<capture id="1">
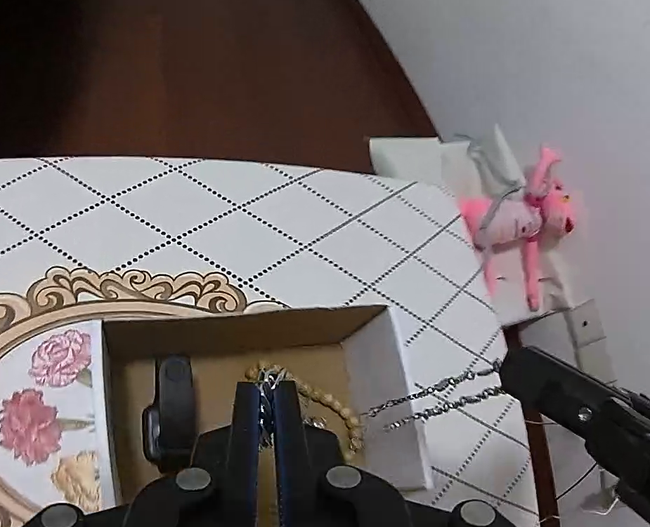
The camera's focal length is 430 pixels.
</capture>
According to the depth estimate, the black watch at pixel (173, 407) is 20.7 cm from the camera.
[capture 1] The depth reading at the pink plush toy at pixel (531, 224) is 79.8 cm.
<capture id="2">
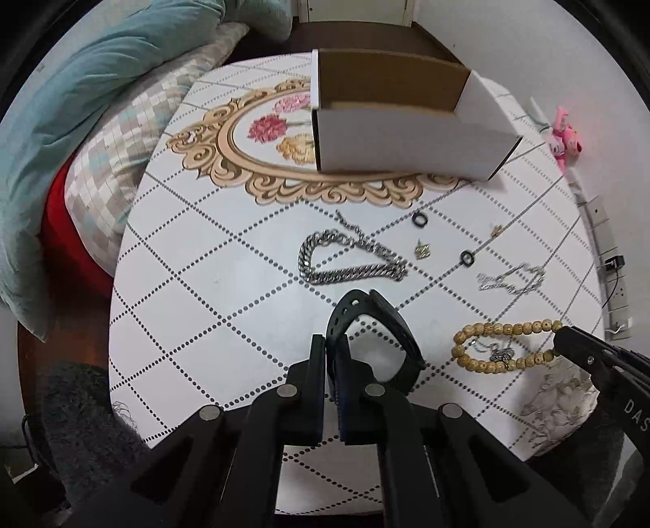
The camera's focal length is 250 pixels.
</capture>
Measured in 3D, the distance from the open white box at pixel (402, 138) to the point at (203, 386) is 24.6 cm.
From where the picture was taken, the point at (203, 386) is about 16.1 cm away.
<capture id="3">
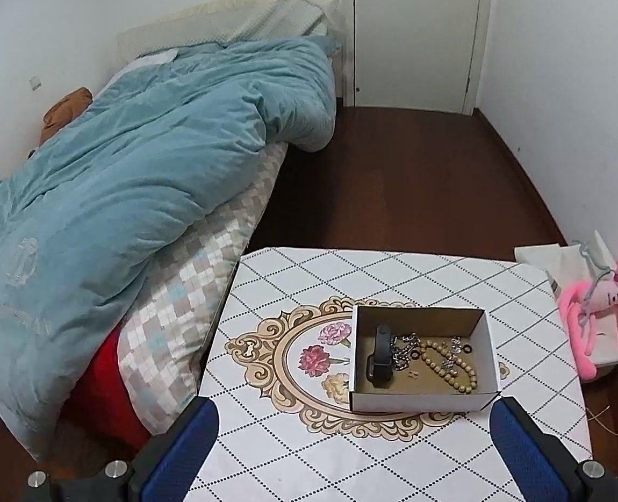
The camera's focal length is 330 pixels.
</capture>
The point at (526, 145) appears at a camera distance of 136.3 cm.
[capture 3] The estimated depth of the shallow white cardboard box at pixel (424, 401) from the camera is 33.2 cm.
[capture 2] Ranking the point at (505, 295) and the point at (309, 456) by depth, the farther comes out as the point at (505, 295).
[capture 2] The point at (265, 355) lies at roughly 16.8 cm from the camera.
